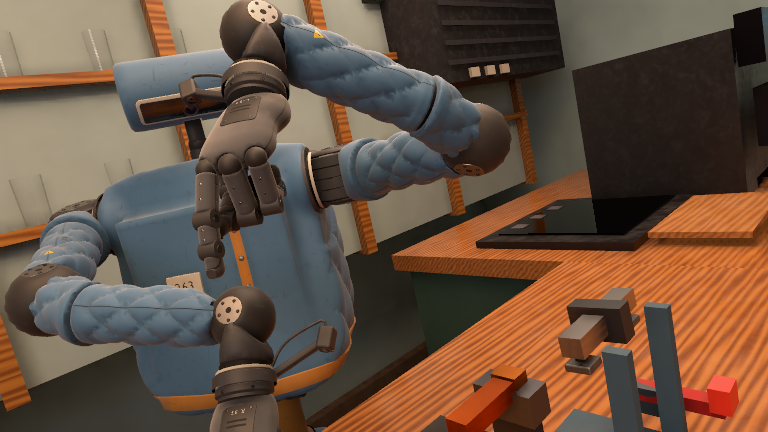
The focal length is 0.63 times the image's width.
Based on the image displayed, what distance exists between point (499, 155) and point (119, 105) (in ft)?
4.018

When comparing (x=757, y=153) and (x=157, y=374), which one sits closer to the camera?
(x=157, y=374)

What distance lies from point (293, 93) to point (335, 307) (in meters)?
1.133

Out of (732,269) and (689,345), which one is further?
(732,269)

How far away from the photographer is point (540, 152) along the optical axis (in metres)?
3.307

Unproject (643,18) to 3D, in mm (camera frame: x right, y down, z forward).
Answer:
(1418, -1079, 2662)

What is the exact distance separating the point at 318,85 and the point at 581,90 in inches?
62.11

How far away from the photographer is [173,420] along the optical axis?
2169 millimetres

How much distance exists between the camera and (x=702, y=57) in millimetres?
1539

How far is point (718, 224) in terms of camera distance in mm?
1247

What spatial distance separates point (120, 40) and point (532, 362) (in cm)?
139.1

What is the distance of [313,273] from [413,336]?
245.3 centimetres

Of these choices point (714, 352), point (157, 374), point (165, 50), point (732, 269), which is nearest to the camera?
point (714, 352)

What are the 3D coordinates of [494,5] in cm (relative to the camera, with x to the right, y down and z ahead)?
(50.7, -96.7, 223.8)

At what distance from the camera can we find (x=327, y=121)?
6.213 feet

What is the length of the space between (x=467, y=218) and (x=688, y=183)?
6.607 feet

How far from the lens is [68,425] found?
190.4 centimetres

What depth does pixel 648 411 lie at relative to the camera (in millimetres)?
572

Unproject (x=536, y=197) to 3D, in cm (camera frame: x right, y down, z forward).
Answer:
(74.1, -9.0, 236.7)

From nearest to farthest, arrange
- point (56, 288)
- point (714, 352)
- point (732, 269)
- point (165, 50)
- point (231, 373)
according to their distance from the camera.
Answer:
1. point (231, 373)
2. point (56, 288)
3. point (714, 352)
4. point (732, 269)
5. point (165, 50)

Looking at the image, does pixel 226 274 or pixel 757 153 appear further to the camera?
pixel 757 153

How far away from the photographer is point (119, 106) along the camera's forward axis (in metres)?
1.400

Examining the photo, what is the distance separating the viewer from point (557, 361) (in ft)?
2.760
